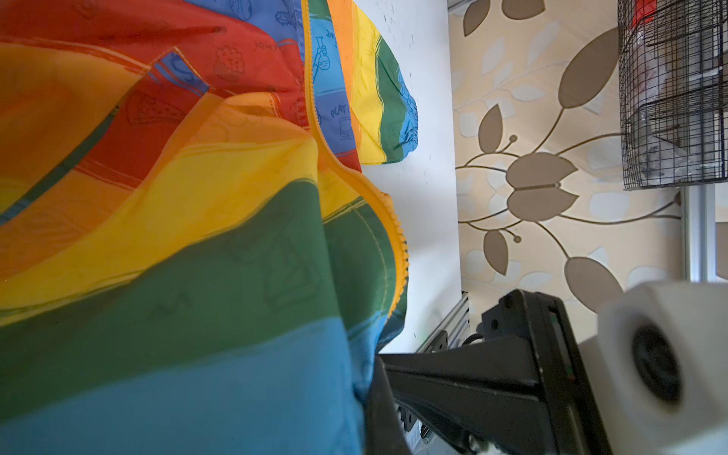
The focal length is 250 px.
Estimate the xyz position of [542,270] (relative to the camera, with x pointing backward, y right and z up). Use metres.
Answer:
(-0.606, 0.427, -0.096)

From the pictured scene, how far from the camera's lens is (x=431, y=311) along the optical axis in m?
0.480

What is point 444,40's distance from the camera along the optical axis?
0.591 meters

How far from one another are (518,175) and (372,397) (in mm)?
686

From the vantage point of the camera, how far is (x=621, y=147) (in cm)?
48.0

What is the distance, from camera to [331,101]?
24.1cm

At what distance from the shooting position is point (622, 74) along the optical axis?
451 mm

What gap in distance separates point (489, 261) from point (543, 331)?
593 mm

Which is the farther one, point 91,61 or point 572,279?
point 572,279

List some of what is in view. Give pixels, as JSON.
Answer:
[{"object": "jacket", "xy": [196, 354]}]

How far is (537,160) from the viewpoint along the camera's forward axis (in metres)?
0.596

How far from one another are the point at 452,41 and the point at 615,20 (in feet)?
1.078

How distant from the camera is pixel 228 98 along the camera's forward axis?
5.83 inches

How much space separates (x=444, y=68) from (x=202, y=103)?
23.37 inches

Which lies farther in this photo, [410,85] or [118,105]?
[410,85]

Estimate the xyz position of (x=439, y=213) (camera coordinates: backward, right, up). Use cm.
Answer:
(-53.0, 15.7, 2.8)

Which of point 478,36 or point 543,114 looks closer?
point 543,114

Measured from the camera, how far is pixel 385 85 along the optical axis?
35.9cm
